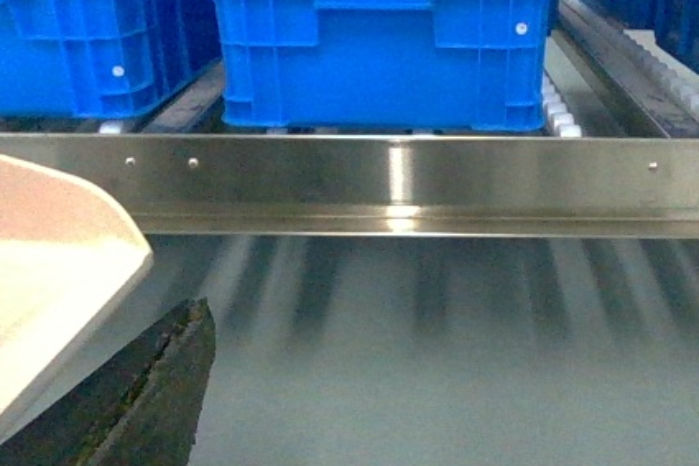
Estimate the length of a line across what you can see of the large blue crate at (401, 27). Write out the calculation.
True size ≈ 29.4 cm
Edges: (221, 24), (545, 30)
Size in the image = sqrt((545 - 221)^2 + (30 - 24)^2) = 324 px
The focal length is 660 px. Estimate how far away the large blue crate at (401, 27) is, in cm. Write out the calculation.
Distance = focal length * true size / size in the image = 660 * 29.4 / 324 = 59.9 cm
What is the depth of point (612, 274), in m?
0.952
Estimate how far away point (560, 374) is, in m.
0.810
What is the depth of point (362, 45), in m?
0.601
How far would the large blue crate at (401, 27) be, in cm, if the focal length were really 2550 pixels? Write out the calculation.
Distance = focal length * true size / size in the image = 2550 * 29.4 / 324 = 231.4 cm
